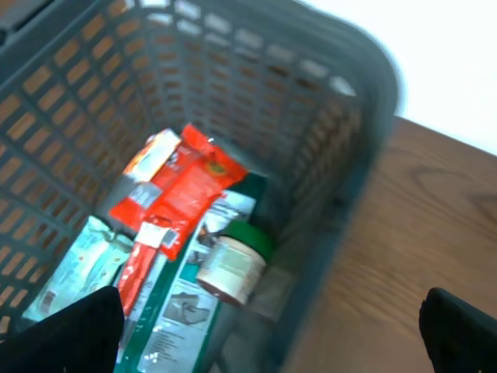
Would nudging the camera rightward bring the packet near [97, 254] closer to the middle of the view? No
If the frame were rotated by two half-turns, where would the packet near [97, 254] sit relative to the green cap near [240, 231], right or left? Left
